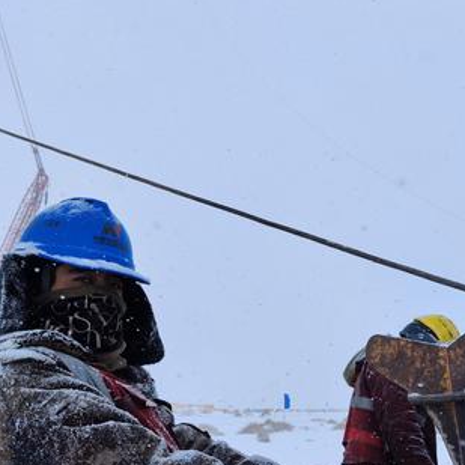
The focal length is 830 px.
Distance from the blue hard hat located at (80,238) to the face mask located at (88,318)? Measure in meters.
approx. 0.18 metres
